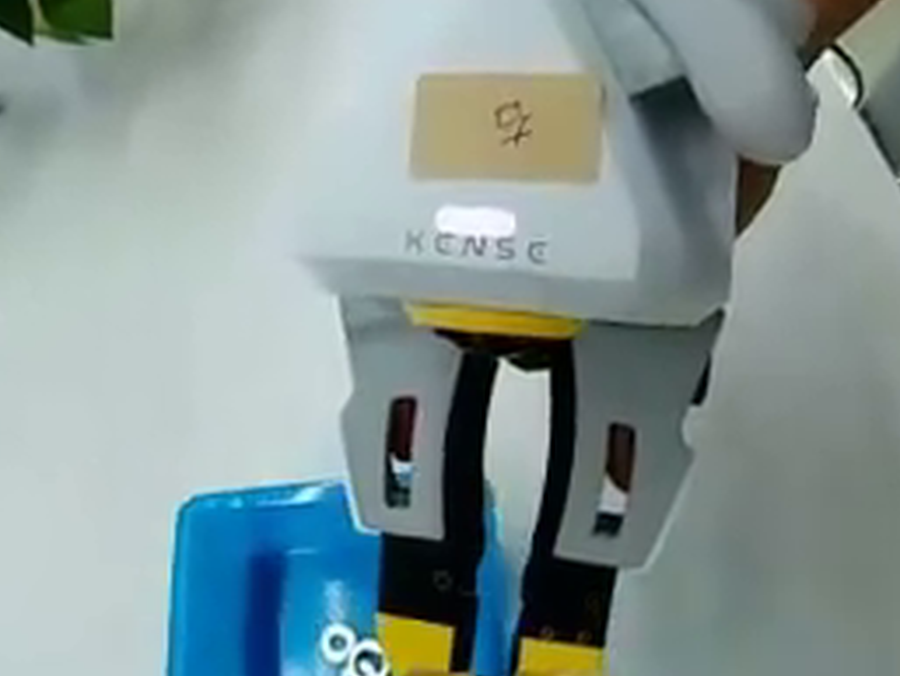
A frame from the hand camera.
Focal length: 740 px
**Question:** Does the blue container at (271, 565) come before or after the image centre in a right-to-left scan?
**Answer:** After

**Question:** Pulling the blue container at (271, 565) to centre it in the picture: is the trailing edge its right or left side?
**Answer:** Left

